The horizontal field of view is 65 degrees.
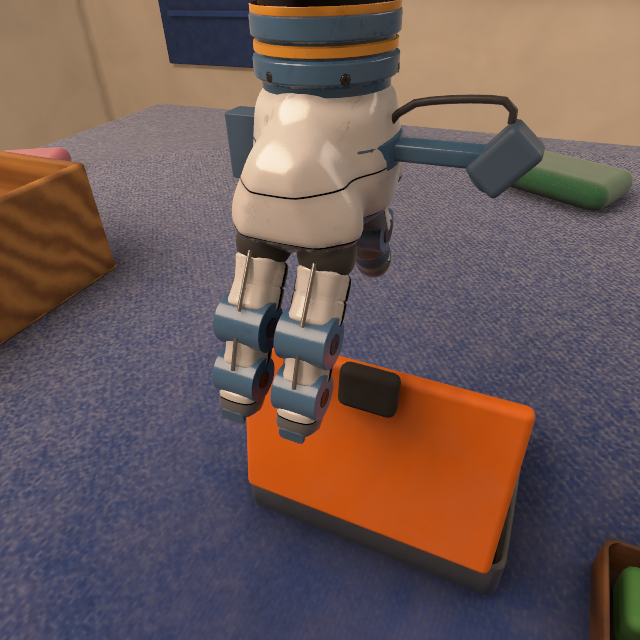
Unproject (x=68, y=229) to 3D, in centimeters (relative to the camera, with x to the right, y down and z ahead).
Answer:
(-33.1, -11.9, 65.9)

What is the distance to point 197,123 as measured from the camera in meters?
1.387

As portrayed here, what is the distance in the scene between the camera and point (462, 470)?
294mm

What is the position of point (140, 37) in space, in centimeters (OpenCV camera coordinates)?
(-110.5, -173.9, 308.3)

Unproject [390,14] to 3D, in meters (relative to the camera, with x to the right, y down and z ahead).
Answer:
(0.025, -0.110, 0.180)

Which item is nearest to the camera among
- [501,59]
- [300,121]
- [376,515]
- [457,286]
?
[300,121]

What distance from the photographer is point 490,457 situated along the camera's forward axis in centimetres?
28.3

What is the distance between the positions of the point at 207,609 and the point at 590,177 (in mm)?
862

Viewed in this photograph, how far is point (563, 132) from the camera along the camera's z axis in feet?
7.959

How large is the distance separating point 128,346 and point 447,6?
7.985 feet

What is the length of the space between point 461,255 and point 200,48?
2.771 metres

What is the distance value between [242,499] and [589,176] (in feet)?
2.590

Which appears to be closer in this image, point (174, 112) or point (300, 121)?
point (300, 121)

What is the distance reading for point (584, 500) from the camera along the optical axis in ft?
1.367

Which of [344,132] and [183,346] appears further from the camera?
[183,346]

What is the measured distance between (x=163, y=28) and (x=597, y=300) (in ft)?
10.226

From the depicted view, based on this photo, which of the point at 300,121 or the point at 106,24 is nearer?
the point at 300,121

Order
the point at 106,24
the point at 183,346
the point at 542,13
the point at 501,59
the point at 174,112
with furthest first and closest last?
the point at 106,24, the point at 501,59, the point at 542,13, the point at 174,112, the point at 183,346

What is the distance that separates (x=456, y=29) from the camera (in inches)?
93.38

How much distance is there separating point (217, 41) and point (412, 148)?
3102 mm

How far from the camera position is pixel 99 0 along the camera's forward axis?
3058 mm

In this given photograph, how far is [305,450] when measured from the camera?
341 millimetres

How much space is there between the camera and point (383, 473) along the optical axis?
1.052 feet
